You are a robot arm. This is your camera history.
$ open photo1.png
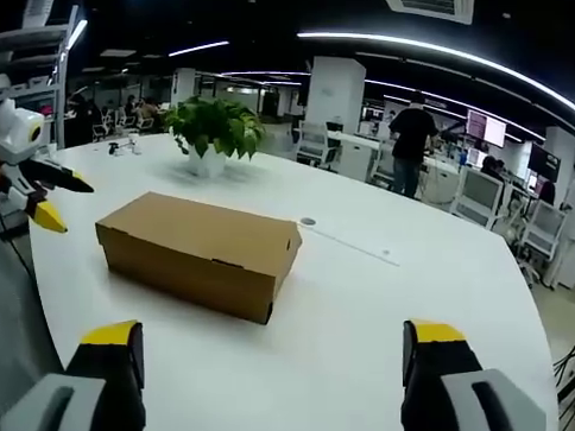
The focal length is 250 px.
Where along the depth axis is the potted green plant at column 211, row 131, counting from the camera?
29.9 inches
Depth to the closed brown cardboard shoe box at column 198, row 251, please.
11.9 inches
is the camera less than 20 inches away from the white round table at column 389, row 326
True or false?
True
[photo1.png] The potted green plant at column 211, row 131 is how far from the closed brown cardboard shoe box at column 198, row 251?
22.6 inches
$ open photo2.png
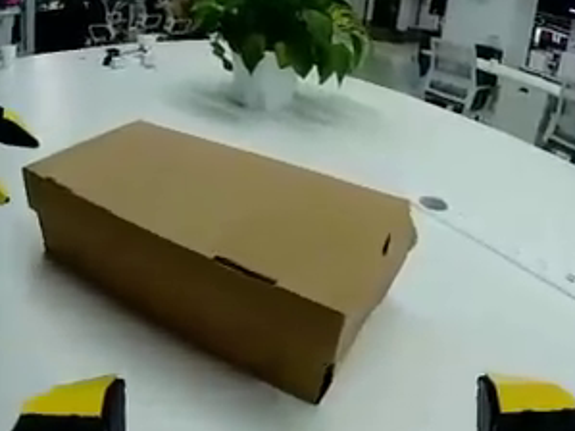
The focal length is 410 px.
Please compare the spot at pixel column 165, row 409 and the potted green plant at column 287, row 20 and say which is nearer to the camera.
The spot at pixel column 165, row 409
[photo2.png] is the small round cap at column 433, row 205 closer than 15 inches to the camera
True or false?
False
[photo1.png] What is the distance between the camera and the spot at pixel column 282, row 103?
219.7 inches
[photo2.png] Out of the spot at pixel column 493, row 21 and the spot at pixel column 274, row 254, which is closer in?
The spot at pixel column 274, row 254
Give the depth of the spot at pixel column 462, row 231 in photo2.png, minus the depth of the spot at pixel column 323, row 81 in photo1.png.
-184.2 inches
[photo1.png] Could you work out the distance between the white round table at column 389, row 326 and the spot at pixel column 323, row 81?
230.4 inches
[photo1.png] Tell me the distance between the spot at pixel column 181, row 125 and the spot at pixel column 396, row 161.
101.4 inches
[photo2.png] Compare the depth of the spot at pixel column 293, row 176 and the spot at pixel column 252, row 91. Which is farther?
The spot at pixel column 252, row 91
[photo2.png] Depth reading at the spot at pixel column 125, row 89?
35.5 inches
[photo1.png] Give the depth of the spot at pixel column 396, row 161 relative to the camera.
106.5 inches
